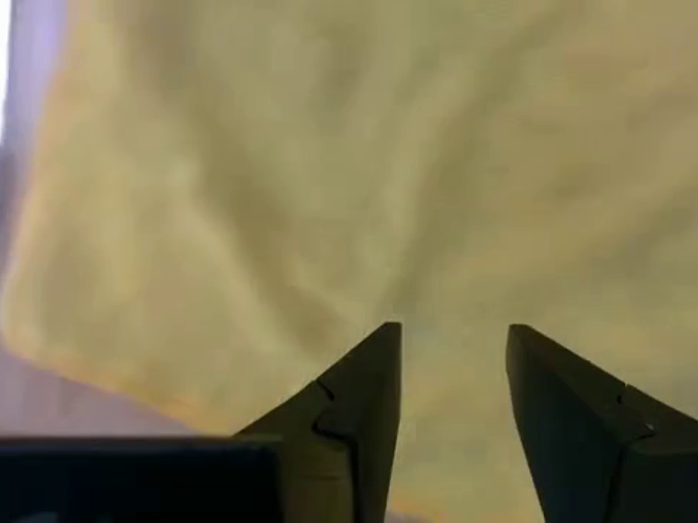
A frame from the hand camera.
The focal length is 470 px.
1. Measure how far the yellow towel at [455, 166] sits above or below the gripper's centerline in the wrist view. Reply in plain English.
1.4 inches up in the tool frame.
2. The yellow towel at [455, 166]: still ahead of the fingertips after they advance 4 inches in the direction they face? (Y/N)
N
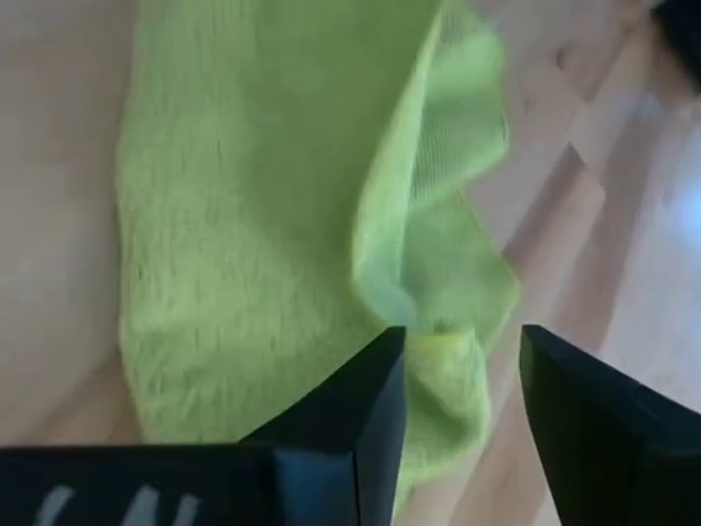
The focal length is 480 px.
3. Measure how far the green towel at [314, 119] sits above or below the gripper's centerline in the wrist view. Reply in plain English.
1.7 inches up in the tool frame.
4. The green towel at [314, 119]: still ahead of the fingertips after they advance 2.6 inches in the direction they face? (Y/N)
Y
